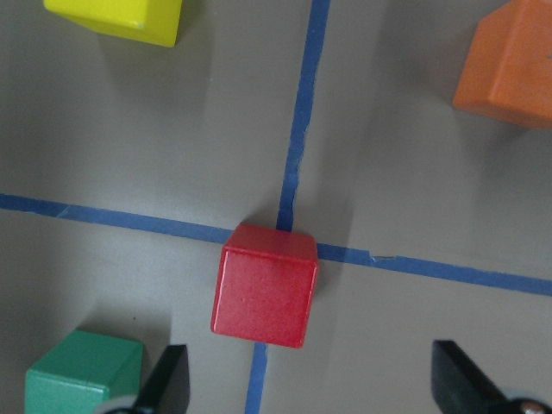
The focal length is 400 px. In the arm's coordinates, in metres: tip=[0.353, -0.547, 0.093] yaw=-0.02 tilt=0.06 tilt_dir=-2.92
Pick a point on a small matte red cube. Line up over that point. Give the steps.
Small matte red cube: at (266, 285)
Spot straight below the gripper: (306, 309)
Gap right in the image ≈ -0.020 m
Gap up in the image ≈ 0.013 m
Image right, in the arm's axes = (cos(yaw), sin(yaw)) = (cos(-0.02), sin(-0.02)) = (1.000, -0.020)
Image up, in the arm's axes = (-sin(yaw), cos(yaw)) = (0.020, 1.000)
Move = gap right × image right + gap up × image up = -0.020 × (1.000, -0.020) + 0.013 × (0.020, 1.000) = (-0.020, 0.013) m
Goal = tip + move = (0.353, -0.547) + (-0.020, 0.013) = (0.333, -0.534) m
Distance to move = √((-0.020)² + 0.013²) = 0.024 m
Lined up before moving (within 0.02 m)? 0.024 ≥ 0.02, so no
